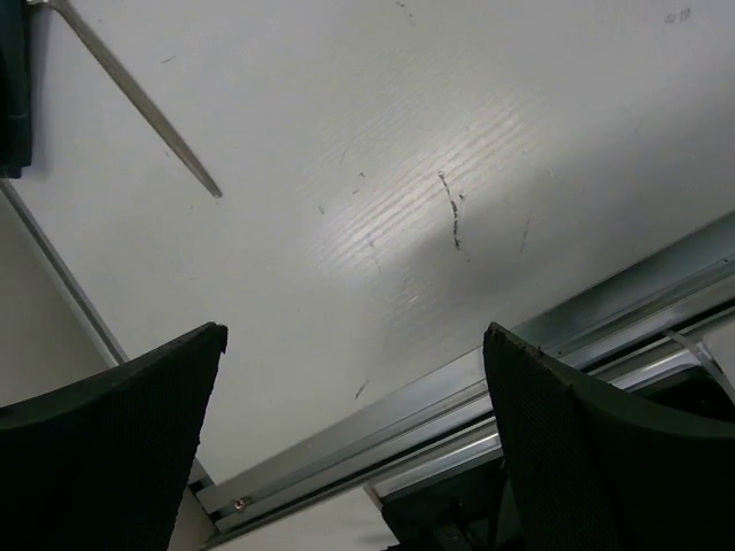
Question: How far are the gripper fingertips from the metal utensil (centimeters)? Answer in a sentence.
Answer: The distance from the fingertips to the metal utensil is 23.6 centimetres.

